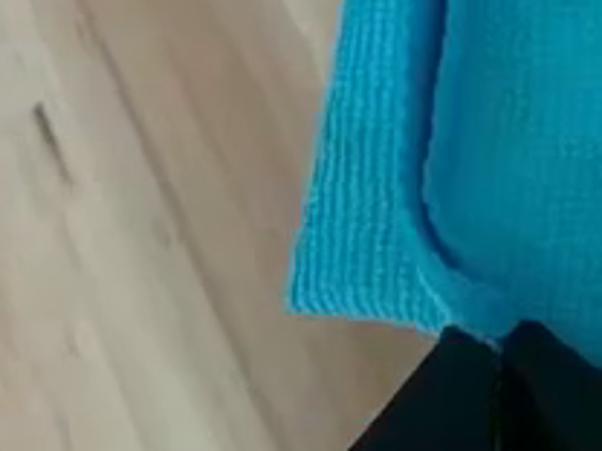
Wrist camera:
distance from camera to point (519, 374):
8.8 cm
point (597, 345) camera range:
11.7 cm
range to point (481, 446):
7.3 cm
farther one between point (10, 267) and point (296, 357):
Point (10, 267)
